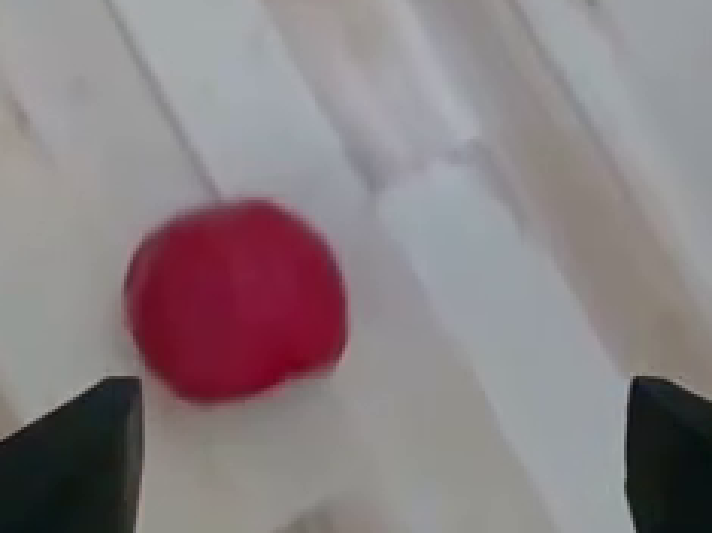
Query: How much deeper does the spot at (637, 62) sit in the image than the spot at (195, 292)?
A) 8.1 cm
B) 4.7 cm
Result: A) 8.1 cm
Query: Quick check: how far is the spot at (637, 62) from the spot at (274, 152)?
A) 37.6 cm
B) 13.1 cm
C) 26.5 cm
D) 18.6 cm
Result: B) 13.1 cm
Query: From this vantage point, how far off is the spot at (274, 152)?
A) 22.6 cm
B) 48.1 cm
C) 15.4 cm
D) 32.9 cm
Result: D) 32.9 cm
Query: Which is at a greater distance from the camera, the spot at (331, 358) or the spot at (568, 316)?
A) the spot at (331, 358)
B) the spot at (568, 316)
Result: B) the spot at (568, 316)
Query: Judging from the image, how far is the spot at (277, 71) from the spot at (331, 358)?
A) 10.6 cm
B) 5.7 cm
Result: A) 10.6 cm
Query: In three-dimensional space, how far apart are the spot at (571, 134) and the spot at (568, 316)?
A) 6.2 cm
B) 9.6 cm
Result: A) 6.2 cm
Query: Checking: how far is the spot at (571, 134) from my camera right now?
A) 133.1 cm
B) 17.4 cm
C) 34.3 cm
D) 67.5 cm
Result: C) 34.3 cm
